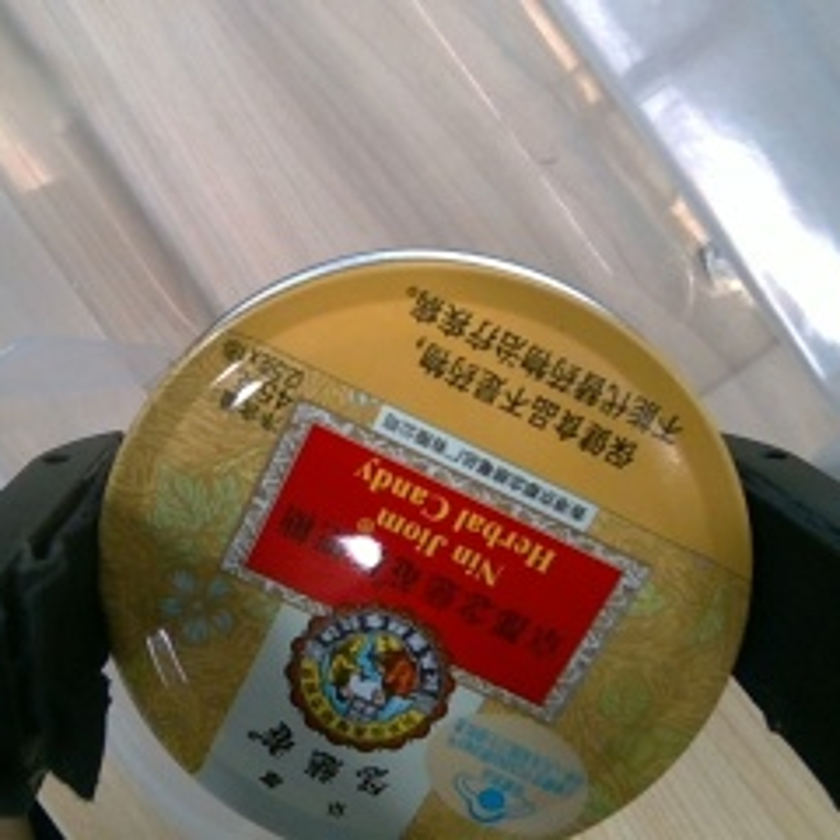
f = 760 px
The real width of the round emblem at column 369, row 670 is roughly 0.6 inches.
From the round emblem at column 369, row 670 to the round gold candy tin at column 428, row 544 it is 0.5 inches.
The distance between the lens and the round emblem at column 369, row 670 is 2.9 inches.
